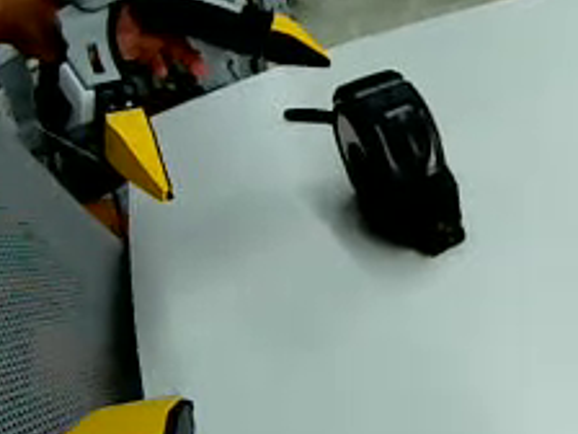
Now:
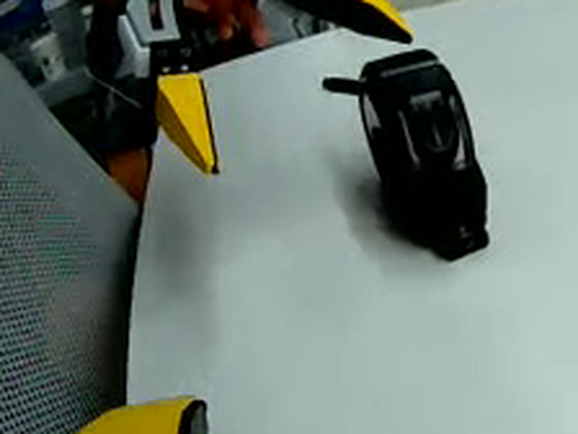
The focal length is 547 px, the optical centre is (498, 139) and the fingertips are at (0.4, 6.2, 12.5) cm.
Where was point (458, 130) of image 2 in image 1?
[430, 138]
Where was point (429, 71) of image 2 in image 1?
[398, 88]
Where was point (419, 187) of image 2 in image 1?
[398, 191]
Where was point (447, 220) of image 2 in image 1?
[427, 219]
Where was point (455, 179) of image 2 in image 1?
[430, 183]
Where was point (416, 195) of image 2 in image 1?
[396, 198]
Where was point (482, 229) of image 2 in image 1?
[459, 224]
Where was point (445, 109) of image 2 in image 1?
[417, 120]
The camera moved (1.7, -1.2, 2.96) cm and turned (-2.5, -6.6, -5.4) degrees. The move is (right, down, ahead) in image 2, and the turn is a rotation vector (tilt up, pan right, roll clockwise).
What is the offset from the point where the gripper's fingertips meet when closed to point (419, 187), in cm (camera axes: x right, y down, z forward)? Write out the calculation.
In image 1: (398, 191)
Lens distortion: small
Corrected for the turn = (398, 191) rotated by (2.5, 6.6, 5.4) degrees = (459, 160)
Shift in x = 459 − 419 = 40 px
Pixels from centre = 459 − 498 = -39 px
Depth = (focal length × move right − pixels from centre × move ahead) / shift = (547 × 1.7 − (-39) × 2.96) / 40 = (929.9 − (-115.44)) / 40 = 1045.34 / 40 = 26.1 cm
Right of the camera = (x − centre x) × depth / focal length = (419 − 498) × 26.1 / 547 = -3.8 cm
Down from the camera = (y − centre y) × depth / focal length = (187 − 139) × 26.1 / 547 = 2.3 cm
From the fingertips = (right, down, depth) − fingertips = (-3.8, 2.3, 26.1) − (0.4, 6.2, 12.5) = (-4.2, -3.9, 13.6) cm
Between the fingers? no
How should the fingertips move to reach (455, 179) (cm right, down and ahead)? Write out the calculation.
In image 1: (430, 183)
Lens distortion: small
Corrected for the turn = (430, 183) rotated by (2.5, 6.6, 5.4) degrees = (491, 155)
Shift in x = 491 − 455 = 36 px
Pixels from centre = 491 − 498 = -7 px
Depth = (focal length × move right − pixels from centre × move ahead) / shift = (547 × 1.7 − (-7) × 2.96) / 36 = (929.9 − (-20.72)) / 36 = 950.62 / 36 = 26.4 cm
Right of the camera = (x − centre x) × depth / focal length = (455 − 498) × 26.4 / 547 = -2.1 cm
Down from the camera = (y − centre y) × depth / focal length = (179 − 139) × 26.4 / 547 = 1.9 cm
From the fingertips = (right, down, depth) − fingertips = (-2.1, 1.9, 26.4) − (0.4, 6.2, 12.5) = (-2.5, -4.3, 13.9) cm
Between the fingers? no
